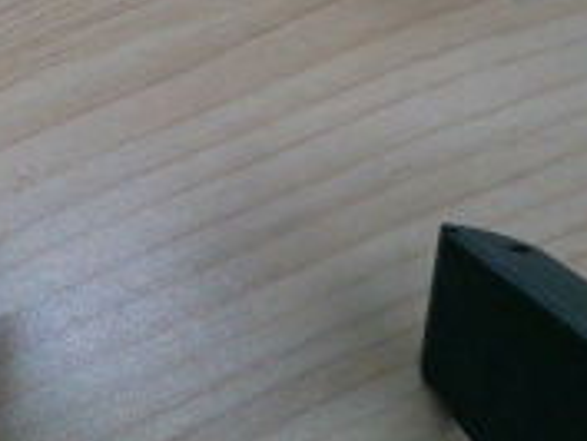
depth from camera for the surface at (223, 121)
(A) 0.256 m
(B) 0.130 m
Answer: B
What's the distance from my viewpoint to the surface at (1, 392)?
(A) 0.193 m
(B) 0.098 m
(C) 0.050 m
Answer: B
Estimate how far from the lens the surface at (1, 426) is.
(A) 0.068 m
(B) 0.096 m
(C) 0.048 m
(D) 0.034 m
Answer: B
How much further away from here is the surface at (459, 8) than the surface at (286, 386)?
(A) 0.046 m
(B) 0.013 m
(C) 0.025 m
(D) 0.087 m
Answer: A
